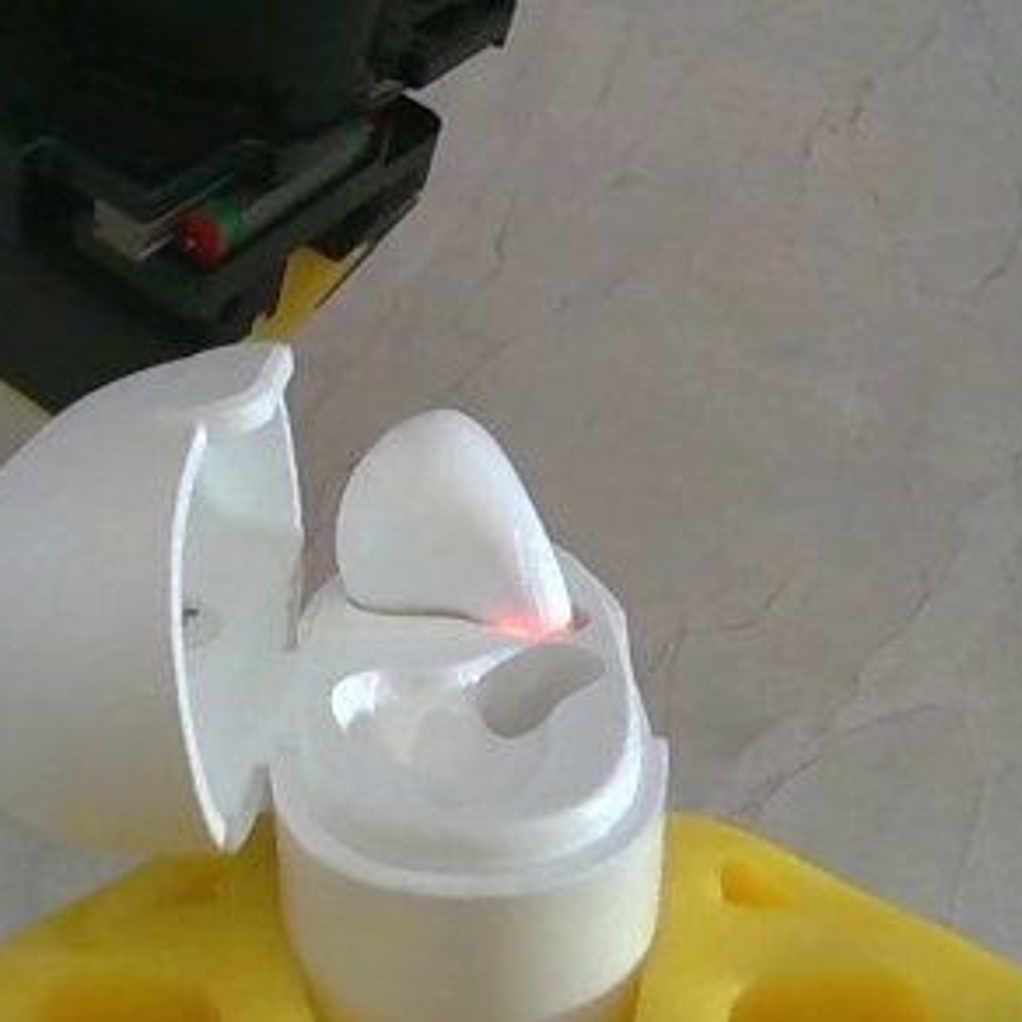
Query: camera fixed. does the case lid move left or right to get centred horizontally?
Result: right
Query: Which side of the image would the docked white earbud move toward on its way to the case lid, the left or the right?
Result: left
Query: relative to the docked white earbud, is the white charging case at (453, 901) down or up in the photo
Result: down
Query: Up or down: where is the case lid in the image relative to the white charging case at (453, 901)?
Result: up
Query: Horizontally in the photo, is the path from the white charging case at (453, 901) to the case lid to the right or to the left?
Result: left
